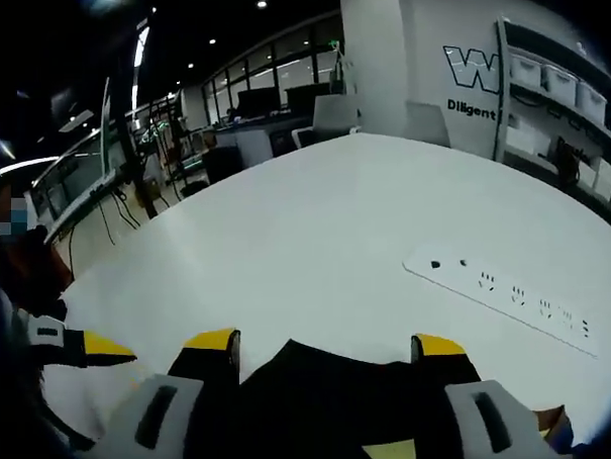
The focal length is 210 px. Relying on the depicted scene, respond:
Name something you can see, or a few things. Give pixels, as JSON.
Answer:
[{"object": "socket strip", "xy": [500, 293]}]

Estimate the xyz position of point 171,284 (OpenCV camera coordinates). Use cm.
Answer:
(-16.1, 6.3, 21.1)

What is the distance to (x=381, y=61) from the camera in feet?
5.065

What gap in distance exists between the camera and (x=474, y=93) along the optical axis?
4.149 feet

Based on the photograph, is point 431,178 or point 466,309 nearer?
point 466,309

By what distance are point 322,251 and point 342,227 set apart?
0.159 ft

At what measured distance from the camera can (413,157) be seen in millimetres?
482

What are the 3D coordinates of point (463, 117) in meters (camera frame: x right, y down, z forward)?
(1.549, -1.156, 1.488)

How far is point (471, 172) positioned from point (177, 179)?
455.9 cm

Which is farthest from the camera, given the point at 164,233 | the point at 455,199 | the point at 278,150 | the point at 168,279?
the point at 278,150

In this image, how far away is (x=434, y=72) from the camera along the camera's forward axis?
1425 millimetres

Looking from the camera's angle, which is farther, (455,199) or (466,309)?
(455,199)

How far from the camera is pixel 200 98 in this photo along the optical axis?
4765 millimetres

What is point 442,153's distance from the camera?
514mm

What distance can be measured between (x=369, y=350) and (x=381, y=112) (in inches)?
88.80

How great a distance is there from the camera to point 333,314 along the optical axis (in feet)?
0.525

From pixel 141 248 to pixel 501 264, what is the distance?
0.523 m

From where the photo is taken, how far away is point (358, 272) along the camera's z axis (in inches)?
7.64
